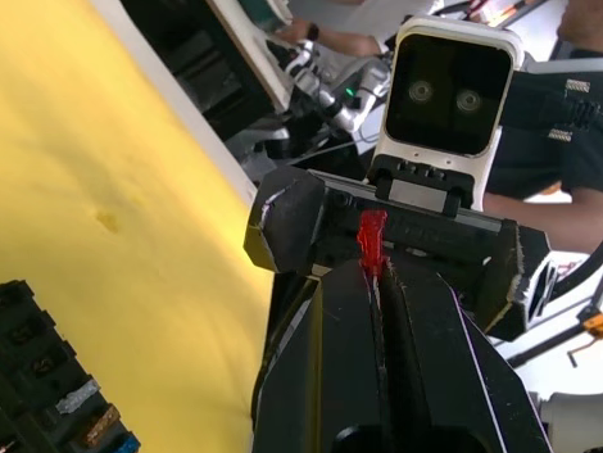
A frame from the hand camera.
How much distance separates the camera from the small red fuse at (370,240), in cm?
10.6
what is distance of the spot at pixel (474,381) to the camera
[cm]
6.1
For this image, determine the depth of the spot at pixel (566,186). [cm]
83.9
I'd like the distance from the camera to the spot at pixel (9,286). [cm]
19.1
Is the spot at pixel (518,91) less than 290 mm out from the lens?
yes
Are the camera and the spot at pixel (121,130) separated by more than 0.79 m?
no
